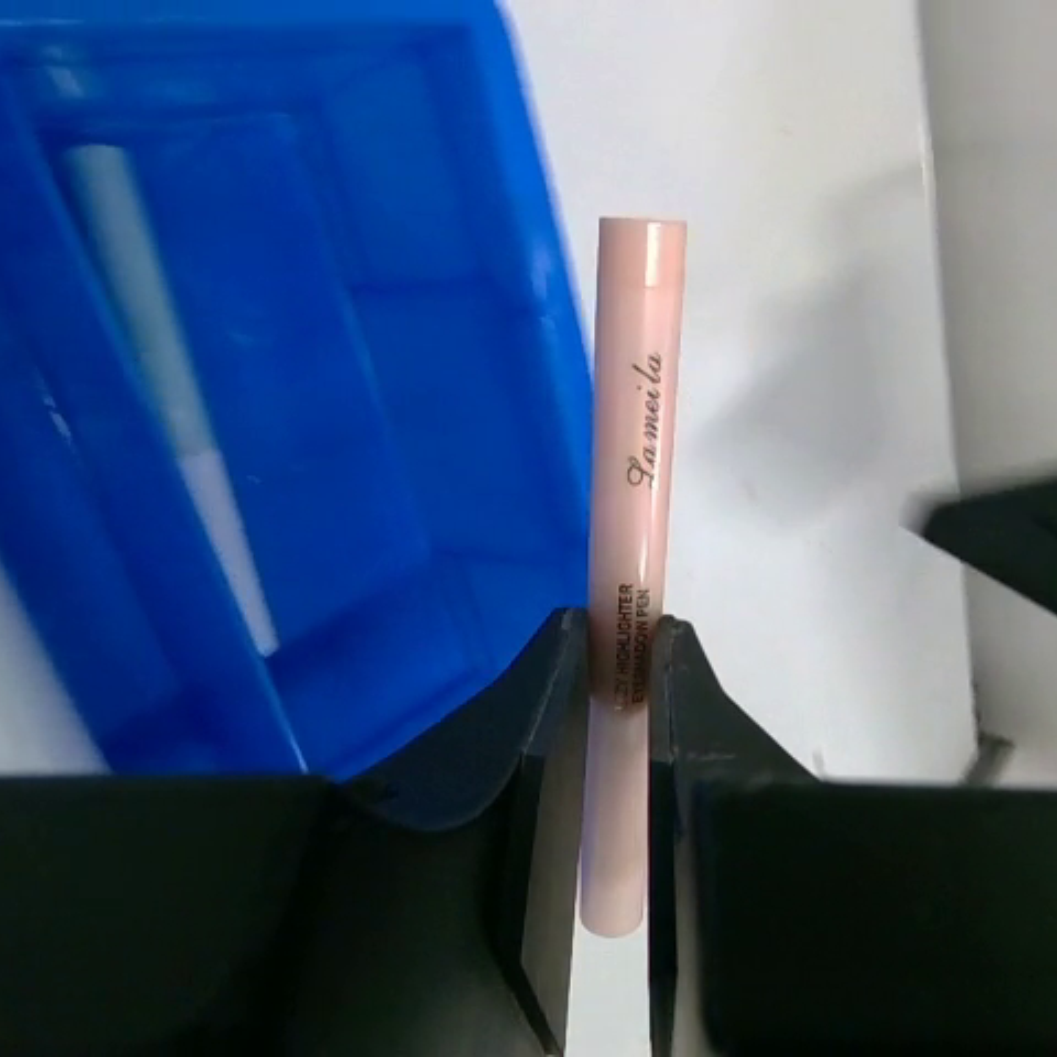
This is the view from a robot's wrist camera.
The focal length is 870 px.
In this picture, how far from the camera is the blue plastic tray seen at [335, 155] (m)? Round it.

Roughly 0.22 metres from the viewpoint.

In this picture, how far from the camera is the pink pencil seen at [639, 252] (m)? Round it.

Roughly 0.12 metres from the viewpoint.

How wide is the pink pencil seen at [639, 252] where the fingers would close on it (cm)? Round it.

It measures about 1 centimetre.

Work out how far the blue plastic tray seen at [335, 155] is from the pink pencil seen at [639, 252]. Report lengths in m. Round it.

About 0.14 metres, straight-line.

